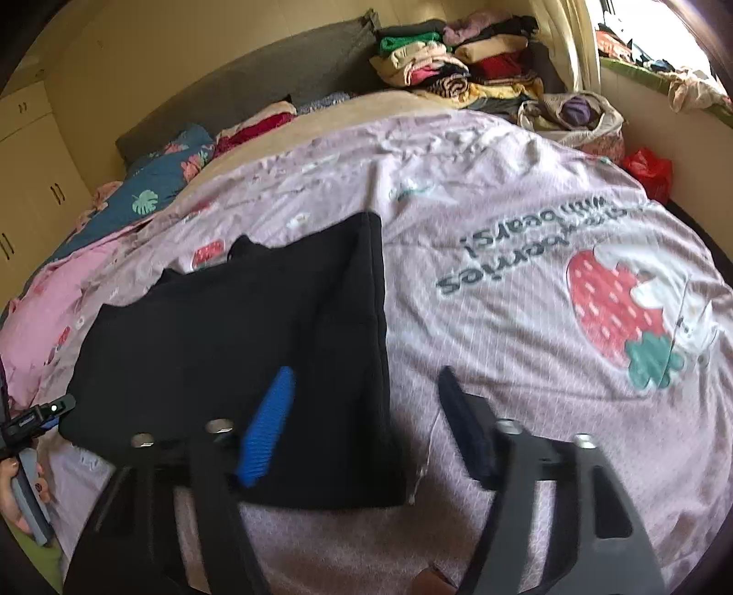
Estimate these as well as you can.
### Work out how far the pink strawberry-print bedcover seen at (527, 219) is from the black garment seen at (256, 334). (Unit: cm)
24.1 centimeters

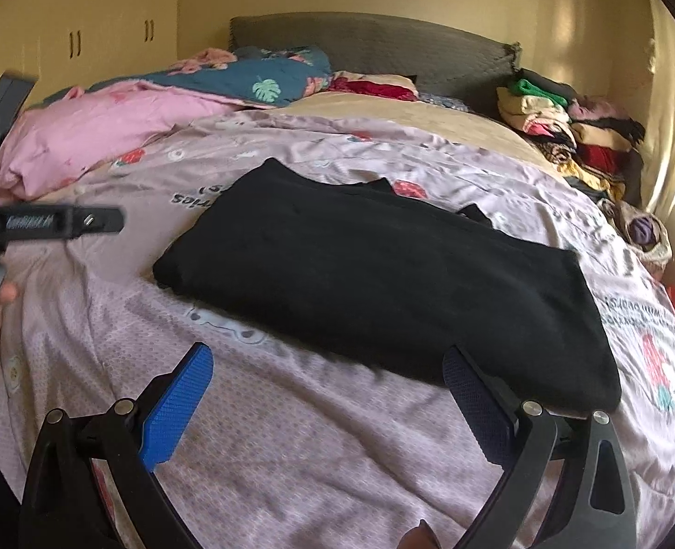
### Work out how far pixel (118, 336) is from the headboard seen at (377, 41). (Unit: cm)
210.8 centimeters

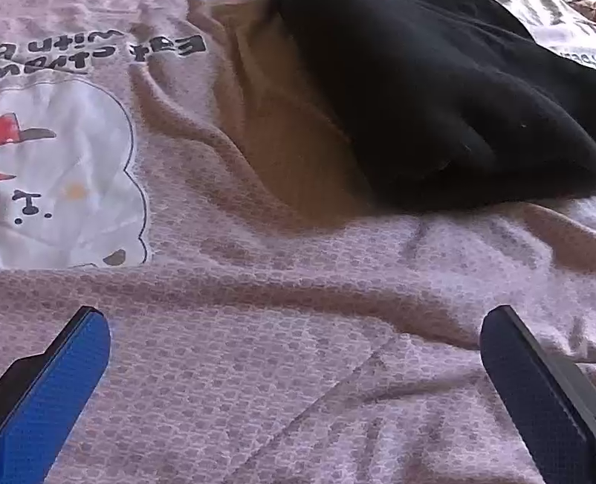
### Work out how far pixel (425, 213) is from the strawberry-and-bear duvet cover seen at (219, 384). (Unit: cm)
12.7 centimeters

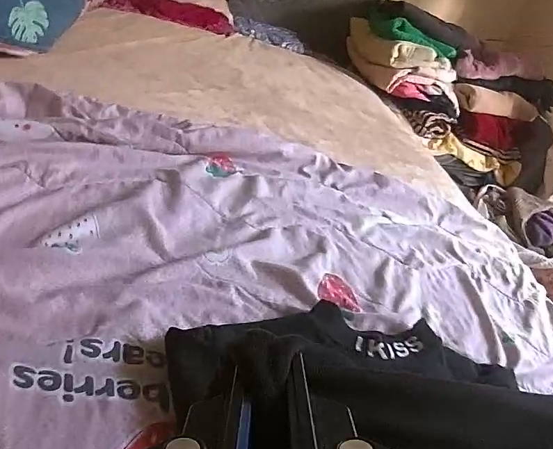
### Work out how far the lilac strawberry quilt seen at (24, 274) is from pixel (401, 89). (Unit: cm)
159.2 centimeters

